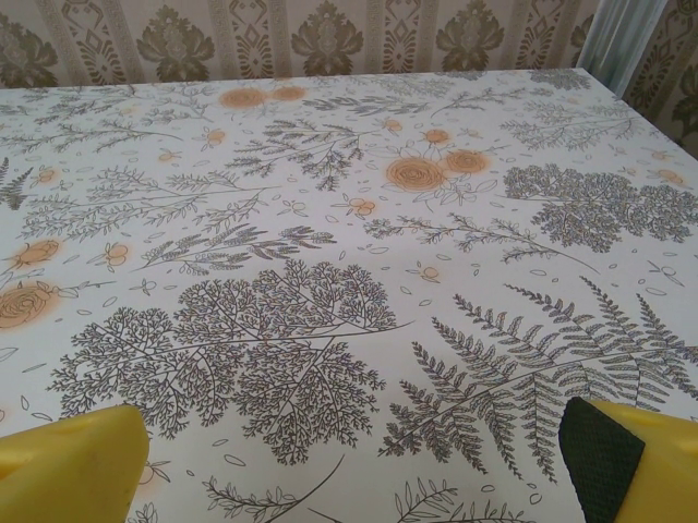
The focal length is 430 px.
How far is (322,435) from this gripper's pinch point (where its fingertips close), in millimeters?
84

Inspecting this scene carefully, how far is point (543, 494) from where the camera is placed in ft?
0.505

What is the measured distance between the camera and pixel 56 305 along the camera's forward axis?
8.36 inches

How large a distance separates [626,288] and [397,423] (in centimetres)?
14.7

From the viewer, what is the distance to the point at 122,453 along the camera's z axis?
0.084 meters

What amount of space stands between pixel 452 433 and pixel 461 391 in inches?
0.76

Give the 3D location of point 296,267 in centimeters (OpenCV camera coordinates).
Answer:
(-3.1, 0.3, 23.3)

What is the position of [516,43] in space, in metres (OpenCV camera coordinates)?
(0.166, -0.220, 0.426)

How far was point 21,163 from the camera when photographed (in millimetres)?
301

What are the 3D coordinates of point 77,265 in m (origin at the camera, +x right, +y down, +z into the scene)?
(-0.151, 0.002, 0.232)

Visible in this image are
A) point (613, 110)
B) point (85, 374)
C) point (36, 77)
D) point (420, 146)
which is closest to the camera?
point (85, 374)

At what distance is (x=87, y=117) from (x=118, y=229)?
0.520ft

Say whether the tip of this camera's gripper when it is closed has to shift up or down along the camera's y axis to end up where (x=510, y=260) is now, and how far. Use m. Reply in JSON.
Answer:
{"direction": "up", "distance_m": 0.036}

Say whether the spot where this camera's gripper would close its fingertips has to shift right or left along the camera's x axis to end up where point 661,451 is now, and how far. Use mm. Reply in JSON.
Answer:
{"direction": "right", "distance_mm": 48}

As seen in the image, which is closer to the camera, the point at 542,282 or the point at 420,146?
the point at 542,282

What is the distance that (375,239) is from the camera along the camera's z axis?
0.250 meters

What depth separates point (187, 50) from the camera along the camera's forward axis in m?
0.393

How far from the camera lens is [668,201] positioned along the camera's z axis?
0.912ft

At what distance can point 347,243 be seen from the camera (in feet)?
0.809

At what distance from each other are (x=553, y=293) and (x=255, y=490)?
0.170 metres

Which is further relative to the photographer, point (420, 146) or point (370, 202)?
point (420, 146)

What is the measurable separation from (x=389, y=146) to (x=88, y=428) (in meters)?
0.282

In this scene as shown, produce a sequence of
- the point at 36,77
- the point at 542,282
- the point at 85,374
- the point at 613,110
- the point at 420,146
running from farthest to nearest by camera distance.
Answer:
the point at 36,77 > the point at 613,110 > the point at 420,146 > the point at 542,282 > the point at 85,374

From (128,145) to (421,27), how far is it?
286 millimetres

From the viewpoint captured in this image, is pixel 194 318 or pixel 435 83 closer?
pixel 194 318

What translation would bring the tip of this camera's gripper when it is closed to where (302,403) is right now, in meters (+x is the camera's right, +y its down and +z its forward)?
(-0.022, 0.024, 0.085)

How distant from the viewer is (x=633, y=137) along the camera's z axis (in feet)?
1.102
